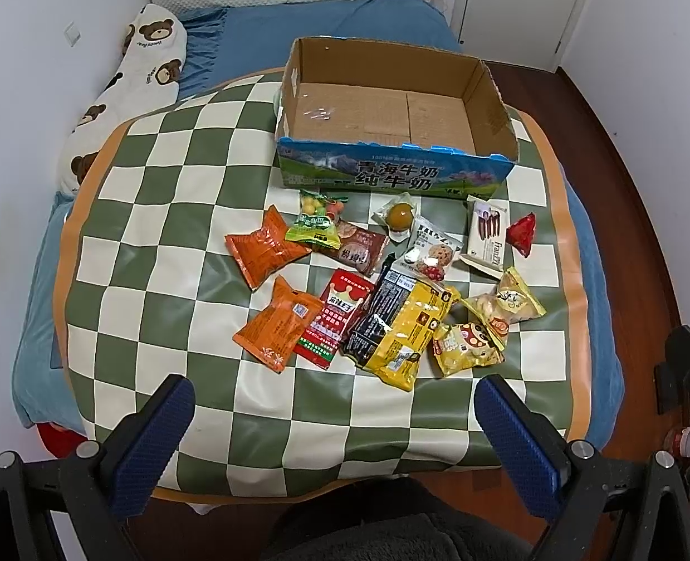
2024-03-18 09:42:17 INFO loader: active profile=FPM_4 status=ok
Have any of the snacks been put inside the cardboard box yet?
No, none are in it.
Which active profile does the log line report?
The log line reports the active profile as FPM_4.
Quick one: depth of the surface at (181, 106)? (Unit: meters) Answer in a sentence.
The surface at (181, 106) sits about 0.544 m away.
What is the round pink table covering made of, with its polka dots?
It's not pink with dots; it's green and white checks with an orange-brown border.
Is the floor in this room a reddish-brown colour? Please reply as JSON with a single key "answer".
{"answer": "yes"}
